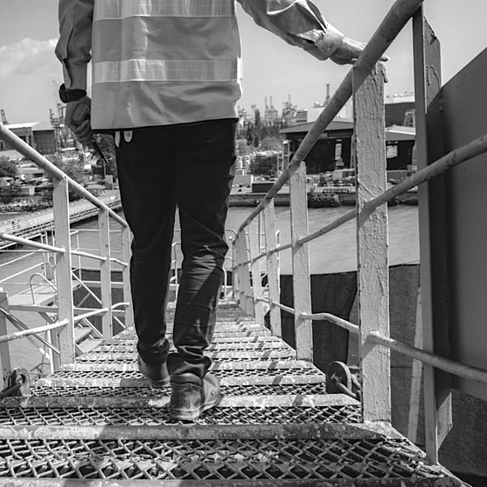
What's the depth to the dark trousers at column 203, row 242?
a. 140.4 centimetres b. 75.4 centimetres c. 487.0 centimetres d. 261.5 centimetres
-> d
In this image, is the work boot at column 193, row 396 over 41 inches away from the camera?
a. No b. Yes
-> b
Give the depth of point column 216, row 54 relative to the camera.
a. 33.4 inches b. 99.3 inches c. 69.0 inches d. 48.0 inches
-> b
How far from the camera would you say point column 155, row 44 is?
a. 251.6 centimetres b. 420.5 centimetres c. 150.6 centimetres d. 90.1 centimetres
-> a
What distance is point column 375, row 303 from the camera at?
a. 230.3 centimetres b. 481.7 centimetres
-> a
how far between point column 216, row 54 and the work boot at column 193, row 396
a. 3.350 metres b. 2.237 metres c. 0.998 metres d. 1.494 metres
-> c
